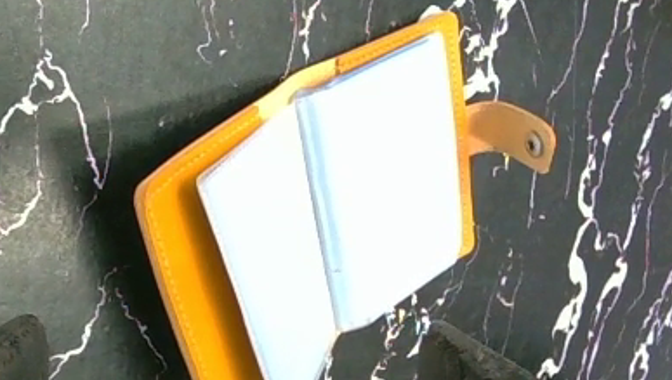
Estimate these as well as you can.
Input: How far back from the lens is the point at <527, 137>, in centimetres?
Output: ~30 cm
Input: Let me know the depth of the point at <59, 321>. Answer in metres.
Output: ~0.21 m
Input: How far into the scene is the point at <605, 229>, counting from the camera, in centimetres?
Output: ~42 cm
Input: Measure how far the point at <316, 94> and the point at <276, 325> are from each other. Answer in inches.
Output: ~3 in
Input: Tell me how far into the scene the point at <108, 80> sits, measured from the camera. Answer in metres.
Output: ~0.21 m
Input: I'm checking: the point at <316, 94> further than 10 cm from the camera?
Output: yes
